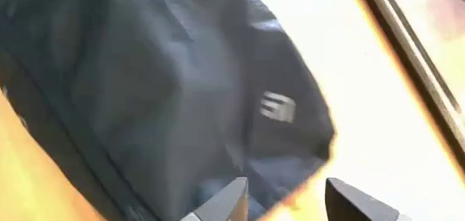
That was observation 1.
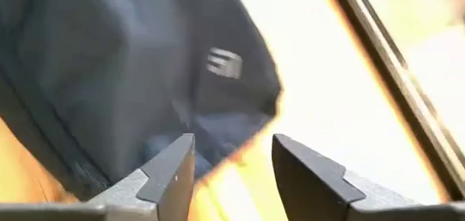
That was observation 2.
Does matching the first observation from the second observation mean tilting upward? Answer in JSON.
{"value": "yes"}

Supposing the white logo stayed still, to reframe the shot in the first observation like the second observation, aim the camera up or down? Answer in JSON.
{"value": "down"}

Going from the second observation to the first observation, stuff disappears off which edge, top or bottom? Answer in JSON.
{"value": "bottom"}

